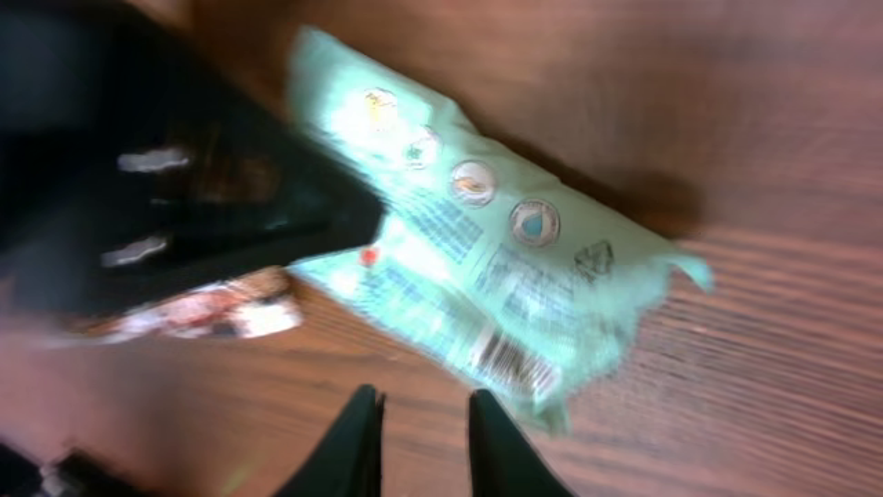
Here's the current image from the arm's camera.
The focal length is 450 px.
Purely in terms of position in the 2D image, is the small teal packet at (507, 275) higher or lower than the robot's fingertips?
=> higher
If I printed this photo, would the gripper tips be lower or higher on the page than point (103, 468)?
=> higher
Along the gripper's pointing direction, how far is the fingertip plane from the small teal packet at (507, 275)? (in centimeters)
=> roughly 3.8 cm
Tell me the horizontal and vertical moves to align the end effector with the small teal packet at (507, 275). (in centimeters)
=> right by 1.9 cm and up by 1.2 cm
